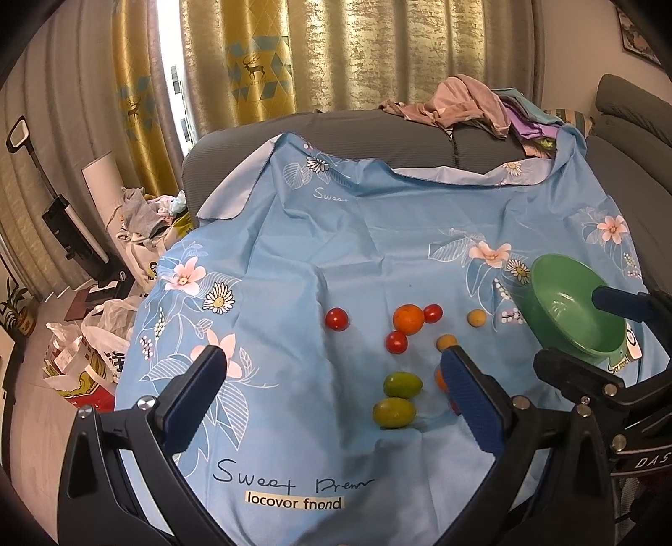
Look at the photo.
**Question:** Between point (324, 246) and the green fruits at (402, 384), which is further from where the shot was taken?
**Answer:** The farther one is point (324, 246).

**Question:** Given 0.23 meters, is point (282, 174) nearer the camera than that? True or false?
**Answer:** False.

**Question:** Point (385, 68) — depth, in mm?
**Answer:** I'd say 790 millimeters.

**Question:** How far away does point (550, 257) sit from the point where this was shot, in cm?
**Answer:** Somewhere near 31.9 centimeters.

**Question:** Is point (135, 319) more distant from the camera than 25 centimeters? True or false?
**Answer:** True.

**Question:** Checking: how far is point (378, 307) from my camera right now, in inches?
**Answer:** That's 14.8 inches.

